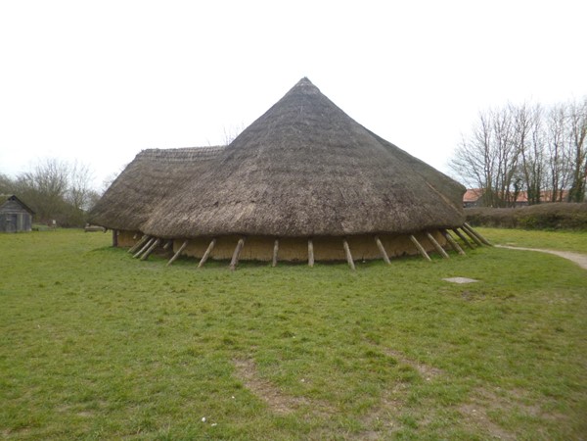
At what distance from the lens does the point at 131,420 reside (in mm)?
3748

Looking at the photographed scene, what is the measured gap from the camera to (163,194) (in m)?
20.0

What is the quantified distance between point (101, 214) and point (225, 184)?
10.5m

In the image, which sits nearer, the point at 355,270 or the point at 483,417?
the point at 483,417

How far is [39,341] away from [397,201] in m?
11.1

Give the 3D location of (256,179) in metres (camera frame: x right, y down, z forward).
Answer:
(-1.34, -1.48, 14.02)

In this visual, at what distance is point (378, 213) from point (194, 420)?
10208mm

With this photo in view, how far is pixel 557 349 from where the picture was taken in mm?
5484

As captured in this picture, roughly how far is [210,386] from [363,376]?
183 cm

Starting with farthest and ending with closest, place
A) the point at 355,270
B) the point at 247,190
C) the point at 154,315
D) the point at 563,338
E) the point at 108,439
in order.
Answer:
the point at 247,190, the point at 355,270, the point at 154,315, the point at 563,338, the point at 108,439

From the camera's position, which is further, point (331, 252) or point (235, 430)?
point (331, 252)

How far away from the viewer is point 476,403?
4062 millimetres

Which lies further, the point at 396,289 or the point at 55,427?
the point at 396,289

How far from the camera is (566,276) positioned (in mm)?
10430

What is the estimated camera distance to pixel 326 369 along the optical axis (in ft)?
15.9

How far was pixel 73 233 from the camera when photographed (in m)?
39.7

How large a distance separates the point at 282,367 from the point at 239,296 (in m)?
3.97

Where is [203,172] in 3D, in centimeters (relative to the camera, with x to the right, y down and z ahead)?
(-423, -222, 1792)

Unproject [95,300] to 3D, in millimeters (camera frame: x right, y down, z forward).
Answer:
(-4588, 1846, 8875)

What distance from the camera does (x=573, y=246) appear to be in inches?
711

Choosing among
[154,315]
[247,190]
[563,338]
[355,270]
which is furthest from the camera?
[247,190]

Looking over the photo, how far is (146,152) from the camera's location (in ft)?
81.2

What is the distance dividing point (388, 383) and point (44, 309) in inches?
291
